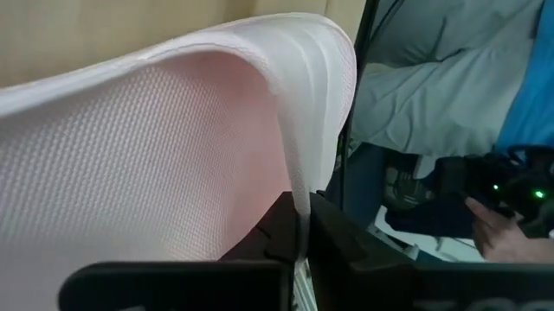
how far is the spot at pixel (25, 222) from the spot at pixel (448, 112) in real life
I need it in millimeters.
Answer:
584 mm.
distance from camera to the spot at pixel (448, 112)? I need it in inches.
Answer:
20.0 in.
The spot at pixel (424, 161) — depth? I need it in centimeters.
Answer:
81.0 cm.
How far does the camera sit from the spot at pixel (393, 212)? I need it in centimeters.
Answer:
141.1 cm.
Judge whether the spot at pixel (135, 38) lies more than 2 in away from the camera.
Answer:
Yes.
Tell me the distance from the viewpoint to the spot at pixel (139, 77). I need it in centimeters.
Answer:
9.6 cm.
